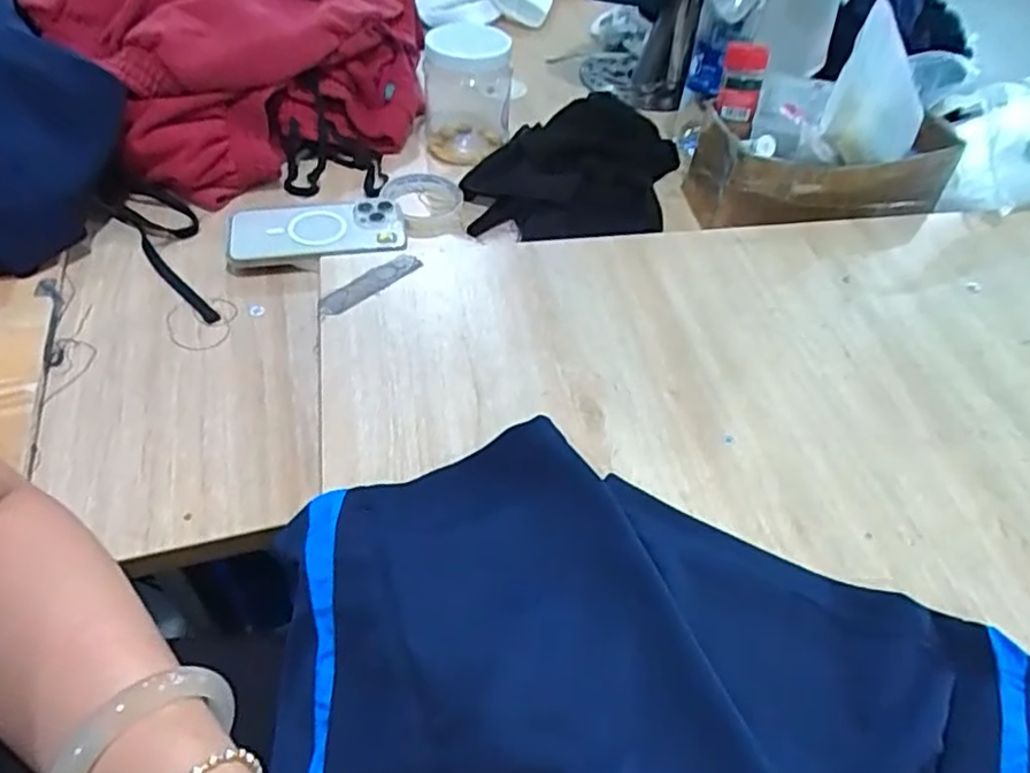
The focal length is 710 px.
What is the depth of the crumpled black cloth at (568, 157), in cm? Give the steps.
Edge pixels: (460, 181), (679, 165)
Physical span ≈ 23.0 cm
Span in the image = √((679 - 460)² + (181 - 165)²) = 220 px
Depth = focal length · physical span / span in the image = 710 · 23.0 / 220 = 74.2 cm
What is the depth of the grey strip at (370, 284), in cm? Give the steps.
Edge pixels: (319, 313), (415, 256)
Physical span ≈ 9.3 cm
Span in the image = √((415 - 319)² + (313 - 256)²) = 112 px
Depth = focal length · physical span / span in the image = 710 · 9.3 / 112 = 59.0 cm
